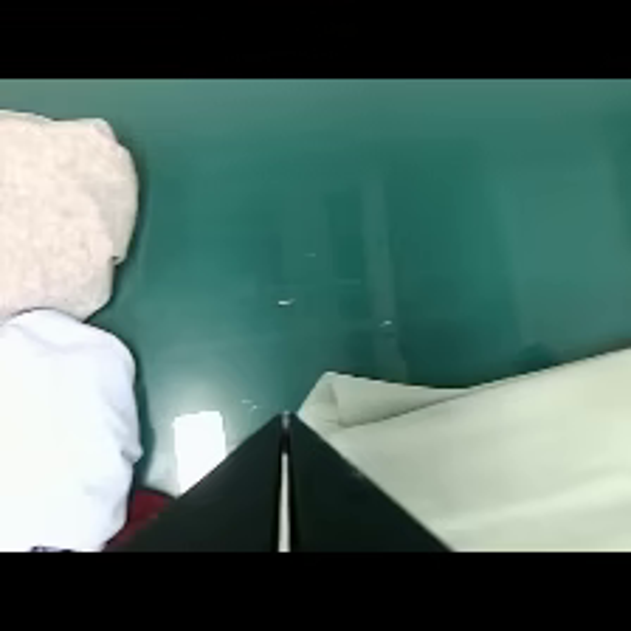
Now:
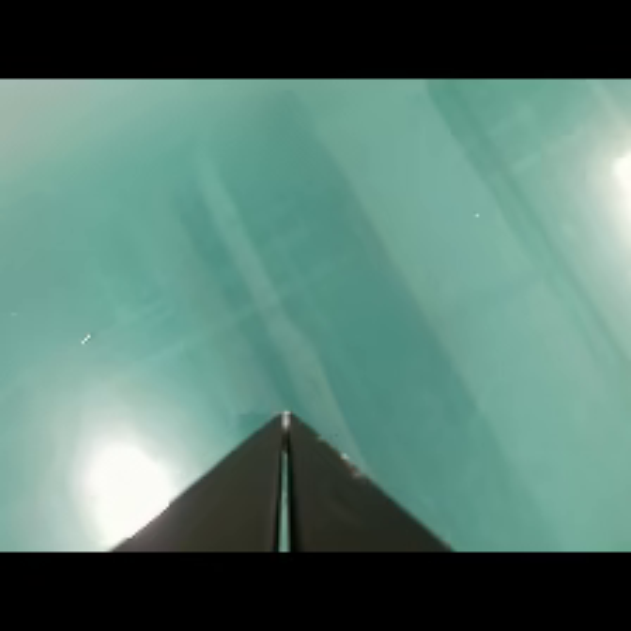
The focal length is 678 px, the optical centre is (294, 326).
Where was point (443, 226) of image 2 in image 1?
out of view
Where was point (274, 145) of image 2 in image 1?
[613, 212]
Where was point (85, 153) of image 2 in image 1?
[436, 164]
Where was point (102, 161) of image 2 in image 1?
[449, 176]
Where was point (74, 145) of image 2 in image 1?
[429, 153]
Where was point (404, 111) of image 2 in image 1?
out of view
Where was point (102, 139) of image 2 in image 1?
[455, 156]
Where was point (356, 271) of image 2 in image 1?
out of view
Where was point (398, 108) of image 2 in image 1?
out of view
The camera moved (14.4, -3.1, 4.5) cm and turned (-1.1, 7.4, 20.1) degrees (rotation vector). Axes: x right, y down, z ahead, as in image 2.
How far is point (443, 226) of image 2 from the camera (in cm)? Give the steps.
Same point in image 1: out of view, so can't triangulate
Depth by eye ~ 47.5 cm
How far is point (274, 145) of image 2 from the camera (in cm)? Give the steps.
Same point in image 1: (613, 212)
Lens distortion: small
Without the rotation = (613, 212) rotated by (1.1, -7.4, -20.1) degrees = (457, 120)
Shift in x = 457 - 274 = 183 px
Pixels from centre = 457 - 294 = 163 px
Depth = (focal length * move right - pixels from centre * move ahead) / shift = (678 * 14.4 - 163 * 4.5) / 183 = (9763.2 - 733.5) / 183 = 9029.7 / 183 = 49.3 cm
